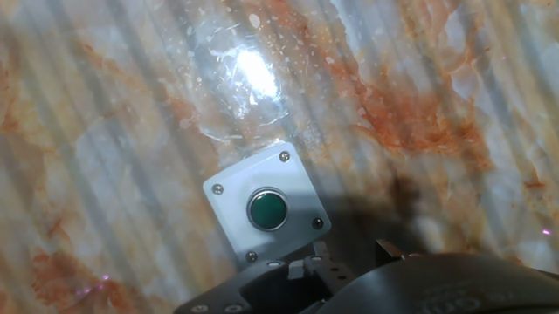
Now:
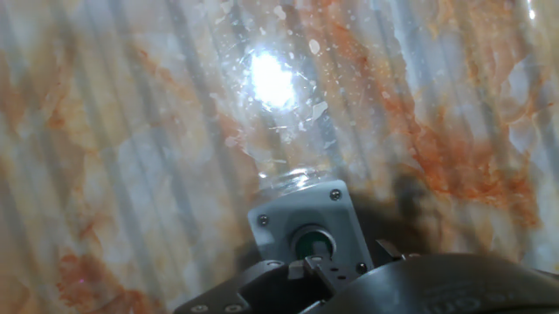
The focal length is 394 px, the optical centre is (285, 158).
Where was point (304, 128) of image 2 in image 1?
[255, 102]
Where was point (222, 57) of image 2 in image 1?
[165, 41]
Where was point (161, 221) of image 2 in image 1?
[127, 209]
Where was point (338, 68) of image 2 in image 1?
[280, 39]
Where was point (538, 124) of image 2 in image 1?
[478, 69]
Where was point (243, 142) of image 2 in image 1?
[197, 123]
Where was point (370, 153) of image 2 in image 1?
[322, 118]
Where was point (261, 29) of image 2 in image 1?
[200, 9]
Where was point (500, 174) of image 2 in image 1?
[447, 122]
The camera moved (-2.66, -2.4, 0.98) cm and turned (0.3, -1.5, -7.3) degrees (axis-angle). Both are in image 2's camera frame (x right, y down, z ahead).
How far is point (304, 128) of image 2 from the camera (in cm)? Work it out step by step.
Match in image 1: (255, 102)
Lens distortion: small
With the camera's turn undone = (255, 102) rotated by (-0.3, 1.5, 7.3) degrees = (273, 101)
Shift in x = 273 − 304 = -31 px
Pixels from centre = 273 − 285 = -12 px
Depth = (focal length × move right − pixels from centre × move ahead) ÷ shift = (394 × (-2.66) − (-12) × 0.98) ÷ (-31) = (-1048.04 − (-11.76)) ÷ (-31) = -1036.28 ÷ (-31) = 33.4 cm
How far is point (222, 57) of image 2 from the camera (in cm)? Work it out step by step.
Match in image 1: (165, 41)
Lens distortion: small
With the camera's turn undone = (165, 41) rotated by (-0.3, 1.5, 7.3) degrees = (192, 31)
Shift in x = 192 − 222 = -30 px
Pixels from centre = 192 − 285 = -93 px
Depth = (focal length × move right − pixels from centre × move ahead) ÷ shift = (394 × (-2.66) − (-93) × 0.98) ÷ (-30) = (-1048.04 − (-91.14)) ÷ (-30) = -956.9 ÷ (-30) = 31.9 cm
